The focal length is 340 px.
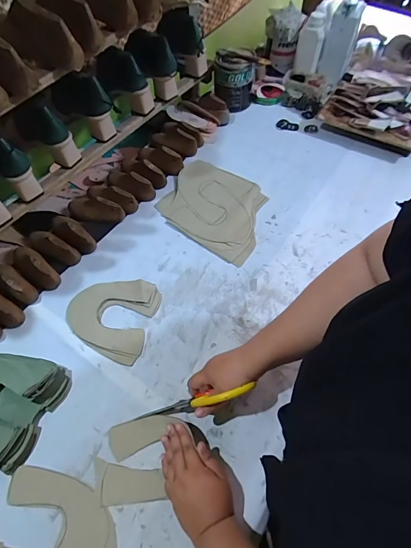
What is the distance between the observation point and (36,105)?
0.656 meters

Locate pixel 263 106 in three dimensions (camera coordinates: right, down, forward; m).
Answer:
(0.167, -0.492, 1.004)

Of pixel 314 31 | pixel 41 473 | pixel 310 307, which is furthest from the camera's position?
pixel 314 31

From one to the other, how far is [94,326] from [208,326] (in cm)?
22.5

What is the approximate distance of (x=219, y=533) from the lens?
1.424 feet

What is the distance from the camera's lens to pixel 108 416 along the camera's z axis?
582 mm

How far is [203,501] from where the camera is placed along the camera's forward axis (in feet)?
1.516

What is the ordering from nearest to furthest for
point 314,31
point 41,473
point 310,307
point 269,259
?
point 310,307 < point 41,473 < point 269,259 < point 314,31

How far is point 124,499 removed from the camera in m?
0.515

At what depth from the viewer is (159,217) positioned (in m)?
0.802

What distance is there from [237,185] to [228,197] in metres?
0.050

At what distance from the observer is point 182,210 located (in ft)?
2.656

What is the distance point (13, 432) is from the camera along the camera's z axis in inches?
21.12

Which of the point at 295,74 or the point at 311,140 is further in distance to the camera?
the point at 295,74

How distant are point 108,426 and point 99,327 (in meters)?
0.182

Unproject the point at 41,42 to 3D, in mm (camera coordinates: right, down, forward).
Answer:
(-280, -392, 566)

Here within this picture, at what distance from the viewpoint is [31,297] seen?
67.7cm

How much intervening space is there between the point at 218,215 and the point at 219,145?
0.233 m

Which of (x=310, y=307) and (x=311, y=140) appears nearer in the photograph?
(x=310, y=307)

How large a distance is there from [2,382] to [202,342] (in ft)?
1.170

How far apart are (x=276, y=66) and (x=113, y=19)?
580 millimetres

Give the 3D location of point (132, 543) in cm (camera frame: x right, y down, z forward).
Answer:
(-10.8, 39.2, 49.1)

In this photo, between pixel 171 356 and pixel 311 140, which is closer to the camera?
pixel 171 356
